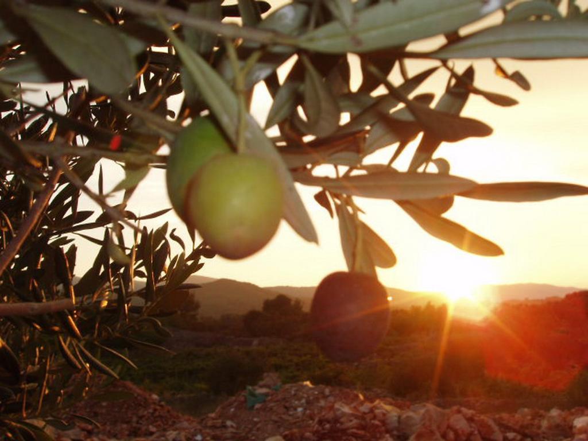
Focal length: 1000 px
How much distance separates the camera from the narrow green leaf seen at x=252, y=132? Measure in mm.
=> 217mm
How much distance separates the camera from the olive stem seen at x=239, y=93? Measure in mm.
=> 211mm
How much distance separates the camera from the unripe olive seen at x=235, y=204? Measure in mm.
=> 204mm
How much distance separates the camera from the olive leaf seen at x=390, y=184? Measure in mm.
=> 250mm
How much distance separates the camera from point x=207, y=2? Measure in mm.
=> 249mm
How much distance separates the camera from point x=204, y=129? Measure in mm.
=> 218mm
